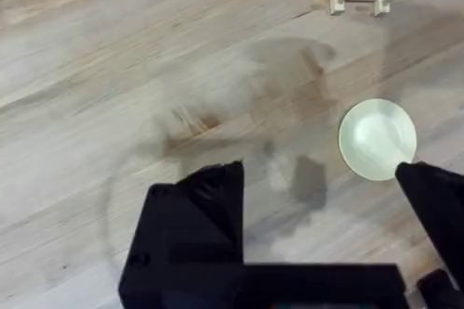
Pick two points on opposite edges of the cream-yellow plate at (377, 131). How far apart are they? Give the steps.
Physical size ≈ 11.4 cm
Edge pixels: (347, 164), (405, 112)
Size in pixels = √((405 - 347)² + (164 - 112)²) = 78 px
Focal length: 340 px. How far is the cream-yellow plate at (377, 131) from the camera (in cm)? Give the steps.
Depth = focal length · physical size / size in pixels = 340 · 11.4 / 78 = 49.7 cm
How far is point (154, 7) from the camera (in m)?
0.454
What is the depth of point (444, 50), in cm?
50.6
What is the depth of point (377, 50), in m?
0.492
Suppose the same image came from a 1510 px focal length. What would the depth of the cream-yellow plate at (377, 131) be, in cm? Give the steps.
Depth = focal length · physical size / size in pixels = 1510 · 11.4 / 78 = 220.7 cm
